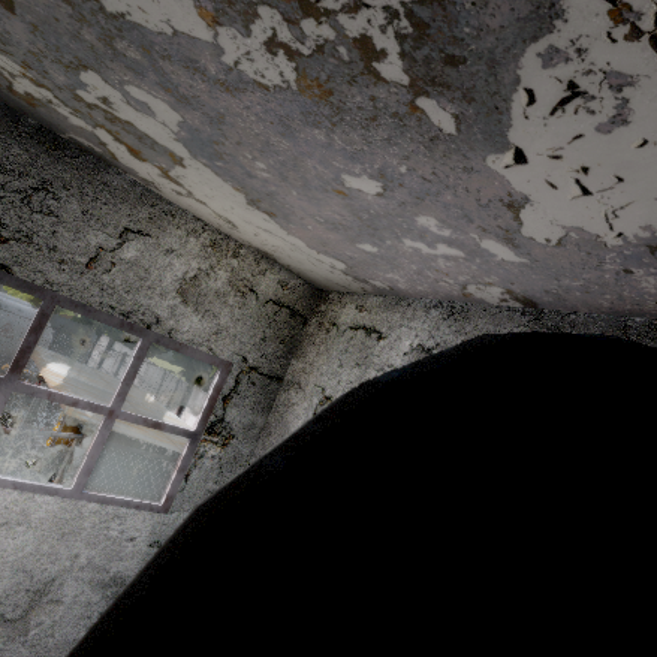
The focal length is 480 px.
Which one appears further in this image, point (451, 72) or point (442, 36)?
point (451, 72)

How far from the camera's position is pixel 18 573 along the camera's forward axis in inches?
251

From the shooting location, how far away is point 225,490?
0.57 m

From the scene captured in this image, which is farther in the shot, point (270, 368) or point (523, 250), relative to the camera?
point (270, 368)

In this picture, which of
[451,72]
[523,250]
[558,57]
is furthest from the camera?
[523,250]

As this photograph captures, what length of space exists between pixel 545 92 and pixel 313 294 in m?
6.38

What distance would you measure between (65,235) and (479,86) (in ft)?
18.4

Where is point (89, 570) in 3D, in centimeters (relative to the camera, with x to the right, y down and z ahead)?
(-335, 341, 688)

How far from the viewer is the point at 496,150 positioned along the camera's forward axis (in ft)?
9.59

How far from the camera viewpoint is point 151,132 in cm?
481

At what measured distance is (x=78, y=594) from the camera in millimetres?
6837

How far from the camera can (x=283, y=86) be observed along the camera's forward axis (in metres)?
3.18

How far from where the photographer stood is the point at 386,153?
11.3 ft

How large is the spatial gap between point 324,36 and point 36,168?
193 inches

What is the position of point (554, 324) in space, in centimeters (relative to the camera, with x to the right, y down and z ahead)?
(242, -5, 502)

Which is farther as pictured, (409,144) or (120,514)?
(120,514)

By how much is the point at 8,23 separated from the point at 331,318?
5404 mm

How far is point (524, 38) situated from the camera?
2.10 metres

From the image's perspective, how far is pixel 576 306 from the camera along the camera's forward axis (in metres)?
4.74

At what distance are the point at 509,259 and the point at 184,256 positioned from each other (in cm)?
473

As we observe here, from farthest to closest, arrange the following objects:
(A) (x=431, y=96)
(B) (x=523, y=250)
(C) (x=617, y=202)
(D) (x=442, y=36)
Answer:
(B) (x=523, y=250) > (C) (x=617, y=202) > (A) (x=431, y=96) > (D) (x=442, y=36)

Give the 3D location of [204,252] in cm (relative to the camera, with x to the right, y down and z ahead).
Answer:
(-186, -115, 731)

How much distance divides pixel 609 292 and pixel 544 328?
1.00m
